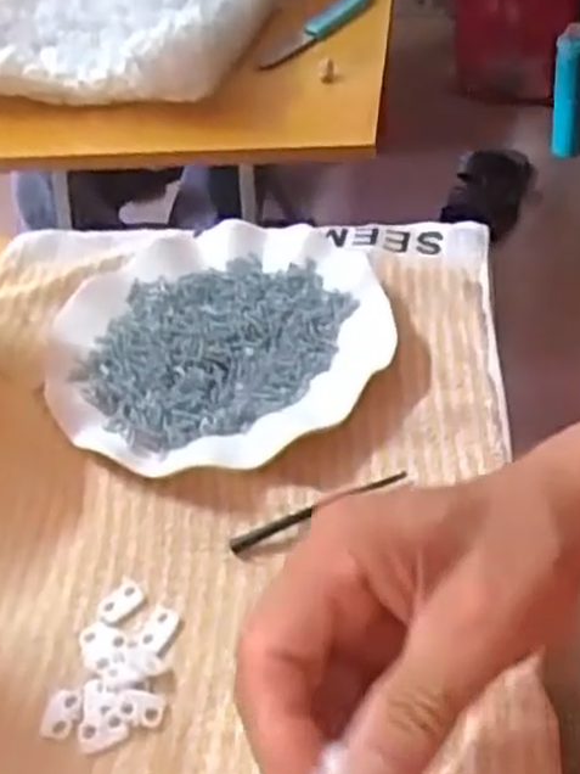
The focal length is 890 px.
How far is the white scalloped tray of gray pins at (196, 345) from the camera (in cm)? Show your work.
Edge pixels: (47, 349), (397, 349)
True size ≈ 19.6 cm
Size in pixels = 397 - 47 = 350 px
Distance from the camera = focal length * true size / size in pixels = 890 * 19.6 / 350 = 49.8 cm
